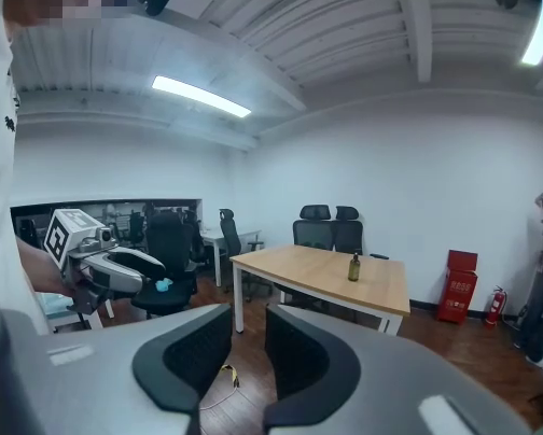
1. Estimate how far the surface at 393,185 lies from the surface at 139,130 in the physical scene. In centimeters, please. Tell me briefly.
Taking depth into account, the surface at 139,130 and the surface at 393,185 are 300.1 centimeters apart.
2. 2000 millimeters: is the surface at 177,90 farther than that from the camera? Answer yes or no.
No.
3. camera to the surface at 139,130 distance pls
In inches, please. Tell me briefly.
Relative to the camera, the surface at 139,130 sits at a depth of 64.3 inches.
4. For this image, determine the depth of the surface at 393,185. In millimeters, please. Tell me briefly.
The z-distance from the camera to the surface at 393,185 is 1374 millimeters.
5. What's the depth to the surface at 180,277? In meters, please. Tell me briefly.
From where the picture was taken, the surface at 180,277 is about 1.046 meters away.
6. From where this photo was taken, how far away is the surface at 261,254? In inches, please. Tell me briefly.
The surface at 261,254 appears at a camera distance of 42.0 inches.
